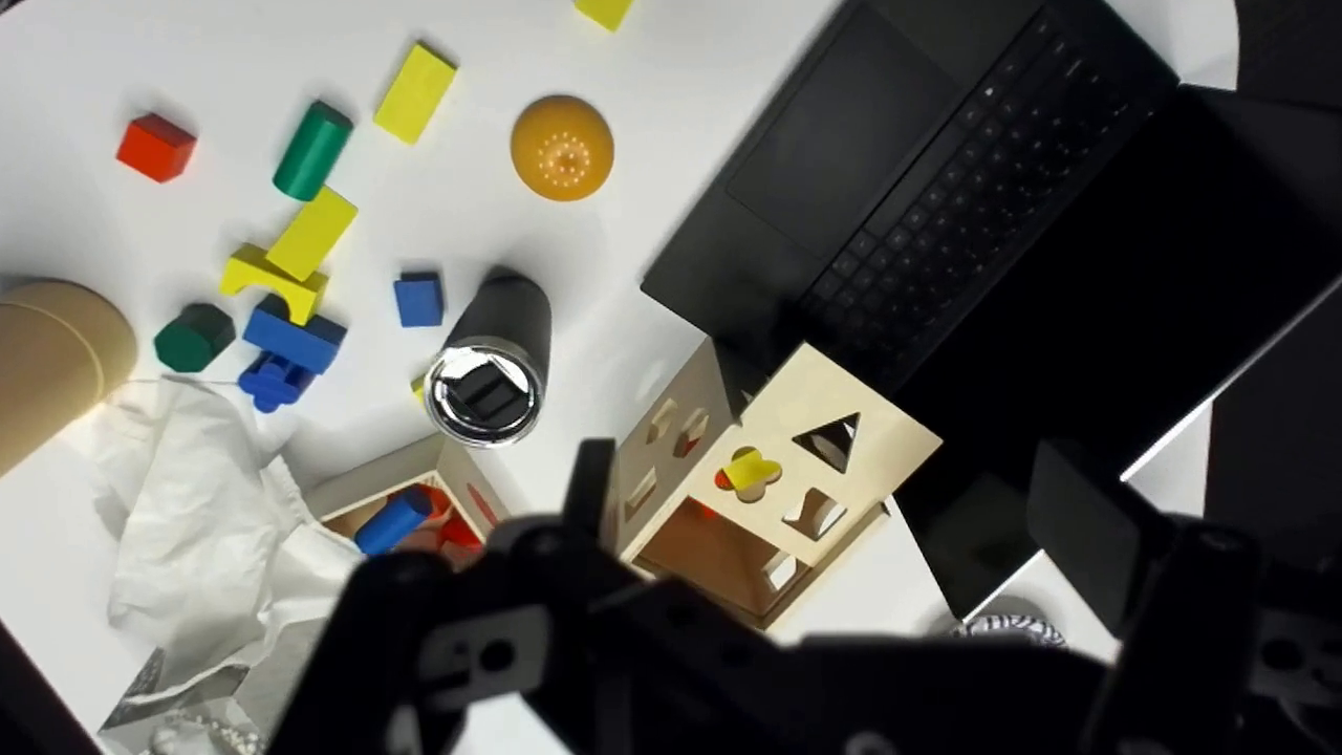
the orange dome grip opening - 7.0 cm
viewer distance to the black laptop located at (1003,216) - 57.0 cm
Euclidean distance the black laptop located at (1003,216) to the orange dome located at (561,132) - 32.7 cm
the orange dome depth - 51.9 cm
